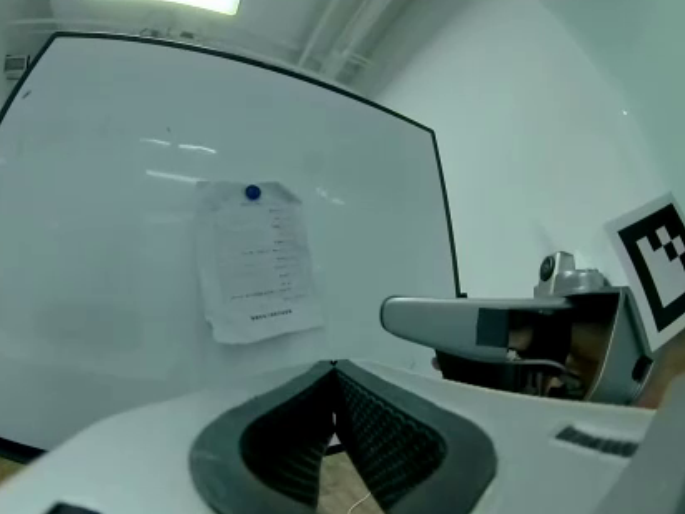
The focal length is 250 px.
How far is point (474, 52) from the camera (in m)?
1.168
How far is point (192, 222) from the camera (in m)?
0.421
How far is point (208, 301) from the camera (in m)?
0.401
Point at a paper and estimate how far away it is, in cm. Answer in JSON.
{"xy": [253, 257], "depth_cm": 45.5}
